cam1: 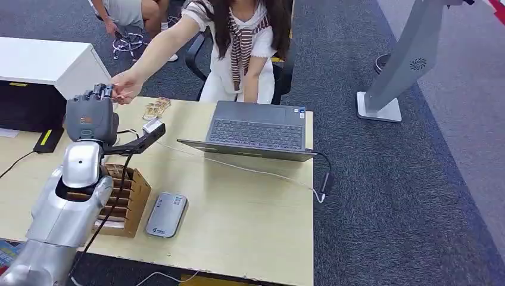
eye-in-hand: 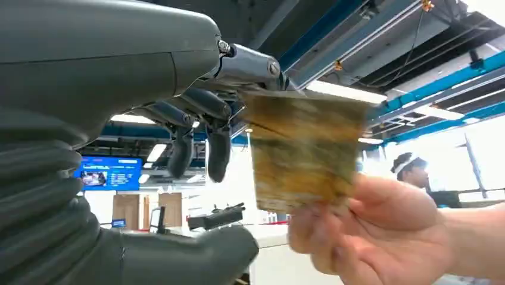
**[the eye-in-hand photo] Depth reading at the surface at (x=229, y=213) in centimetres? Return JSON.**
{"value_cm": 77.2}

